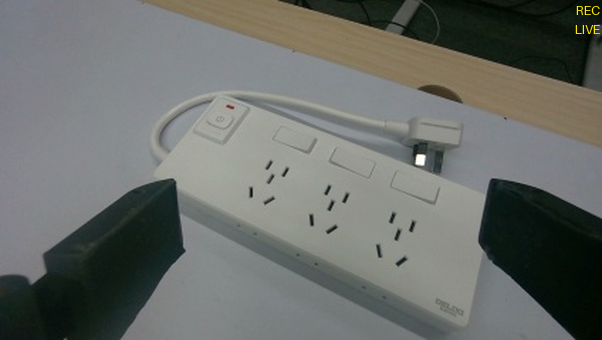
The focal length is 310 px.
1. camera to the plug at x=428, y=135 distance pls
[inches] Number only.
8.3
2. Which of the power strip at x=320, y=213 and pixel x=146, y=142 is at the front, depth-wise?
power strip at x=320, y=213
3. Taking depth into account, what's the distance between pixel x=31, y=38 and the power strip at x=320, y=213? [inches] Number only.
14.7
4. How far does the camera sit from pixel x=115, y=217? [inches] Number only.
2.6
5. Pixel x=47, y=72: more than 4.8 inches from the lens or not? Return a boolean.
true
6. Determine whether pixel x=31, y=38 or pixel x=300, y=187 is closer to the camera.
pixel x=300, y=187
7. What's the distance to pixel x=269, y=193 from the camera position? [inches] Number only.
7.9
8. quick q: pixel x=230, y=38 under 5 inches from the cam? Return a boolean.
false
